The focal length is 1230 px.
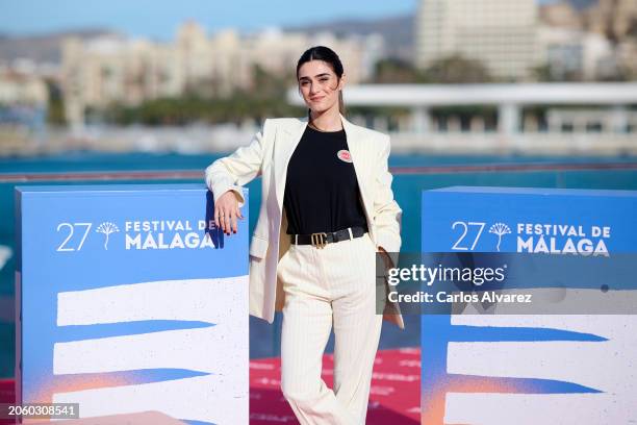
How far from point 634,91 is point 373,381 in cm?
6978

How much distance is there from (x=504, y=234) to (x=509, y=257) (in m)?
0.07

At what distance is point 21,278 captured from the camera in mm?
3686

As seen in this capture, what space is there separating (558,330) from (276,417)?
158 centimetres

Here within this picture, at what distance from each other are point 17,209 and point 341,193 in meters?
0.99

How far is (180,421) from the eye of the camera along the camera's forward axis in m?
3.86

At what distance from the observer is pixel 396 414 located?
5.13 m

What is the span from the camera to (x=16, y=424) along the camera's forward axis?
159 inches

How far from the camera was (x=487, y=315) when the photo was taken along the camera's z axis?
395 cm

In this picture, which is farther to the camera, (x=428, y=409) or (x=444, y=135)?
(x=444, y=135)

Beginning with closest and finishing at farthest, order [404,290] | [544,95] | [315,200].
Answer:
[315,200] < [404,290] < [544,95]

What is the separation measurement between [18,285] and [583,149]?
72988mm

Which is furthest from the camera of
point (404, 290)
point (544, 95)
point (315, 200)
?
point (544, 95)

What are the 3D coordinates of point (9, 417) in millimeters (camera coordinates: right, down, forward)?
(-1150, 762, 4582)

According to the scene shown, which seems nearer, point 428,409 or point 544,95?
point 428,409

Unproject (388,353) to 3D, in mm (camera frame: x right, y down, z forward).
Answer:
(394, 791, 6895)

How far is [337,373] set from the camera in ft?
12.5

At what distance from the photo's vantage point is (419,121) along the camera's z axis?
3076 inches

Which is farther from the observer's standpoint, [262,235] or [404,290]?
[404,290]

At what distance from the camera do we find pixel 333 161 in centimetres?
371

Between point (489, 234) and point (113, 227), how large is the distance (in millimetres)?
1178

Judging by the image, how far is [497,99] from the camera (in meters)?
73.8

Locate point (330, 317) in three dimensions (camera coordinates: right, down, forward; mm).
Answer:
(37, 320, 3766)
